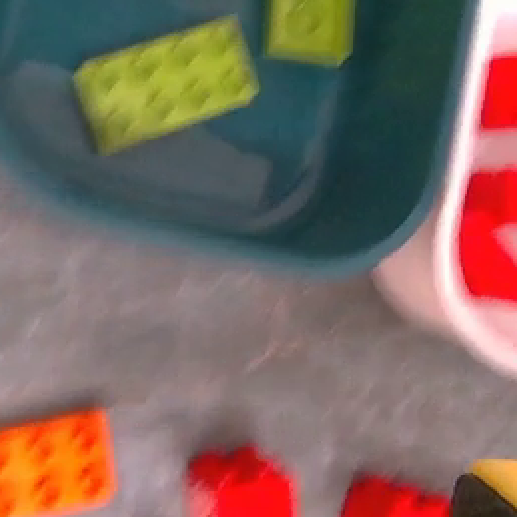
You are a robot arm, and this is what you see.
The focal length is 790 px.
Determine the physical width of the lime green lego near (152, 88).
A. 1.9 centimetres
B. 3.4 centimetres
B. 3.4 centimetres
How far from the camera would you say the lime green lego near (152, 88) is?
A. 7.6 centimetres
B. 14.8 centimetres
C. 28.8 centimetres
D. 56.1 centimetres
C. 28.8 centimetres
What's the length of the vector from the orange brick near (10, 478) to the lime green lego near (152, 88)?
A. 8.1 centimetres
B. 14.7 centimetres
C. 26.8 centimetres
B. 14.7 centimetres
